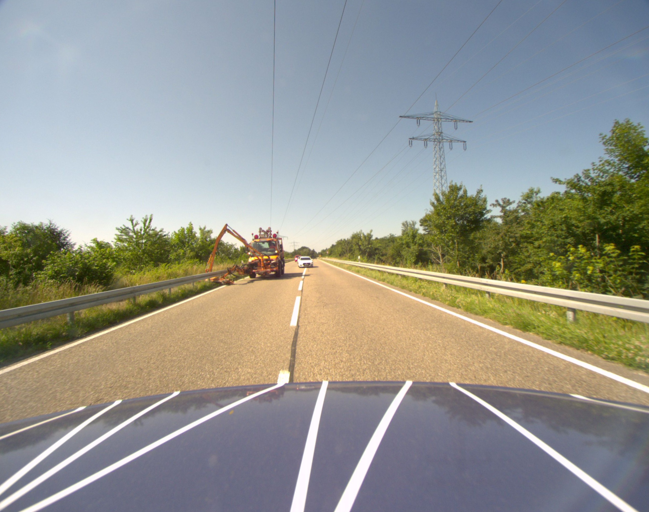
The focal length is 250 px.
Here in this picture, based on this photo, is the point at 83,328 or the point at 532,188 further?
the point at 532,188

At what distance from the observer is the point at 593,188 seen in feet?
33.7

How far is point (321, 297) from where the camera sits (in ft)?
31.7

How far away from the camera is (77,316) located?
556cm

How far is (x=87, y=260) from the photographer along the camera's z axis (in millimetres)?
11029

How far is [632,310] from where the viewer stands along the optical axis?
5.94 m

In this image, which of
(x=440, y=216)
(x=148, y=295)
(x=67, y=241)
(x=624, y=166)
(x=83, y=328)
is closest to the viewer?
(x=83, y=328)

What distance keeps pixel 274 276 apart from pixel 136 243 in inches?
444

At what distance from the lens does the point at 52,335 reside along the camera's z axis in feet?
16.5

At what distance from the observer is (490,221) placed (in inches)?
779

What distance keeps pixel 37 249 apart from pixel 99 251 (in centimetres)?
319

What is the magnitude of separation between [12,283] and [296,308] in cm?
1652

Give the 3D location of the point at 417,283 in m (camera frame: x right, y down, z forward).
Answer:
(3.71, 1.12, 9.84)

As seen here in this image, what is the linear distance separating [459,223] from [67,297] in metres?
23.2

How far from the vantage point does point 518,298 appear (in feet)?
17.3

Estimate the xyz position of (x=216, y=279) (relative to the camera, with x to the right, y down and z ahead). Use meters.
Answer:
(-6.59, 1.45, 15.22)

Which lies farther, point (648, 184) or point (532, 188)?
point (532, 188)

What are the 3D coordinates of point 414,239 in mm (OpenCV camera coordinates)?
(11055, -1990, 30302)

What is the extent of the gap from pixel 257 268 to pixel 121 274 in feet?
22.9

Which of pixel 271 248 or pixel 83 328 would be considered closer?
pixel 83 328

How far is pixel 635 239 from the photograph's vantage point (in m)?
8.14

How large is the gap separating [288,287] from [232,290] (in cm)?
277

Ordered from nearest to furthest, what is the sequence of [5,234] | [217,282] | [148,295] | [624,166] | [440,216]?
[148,295], [624,166], [217,282], [5,234], [440,216]
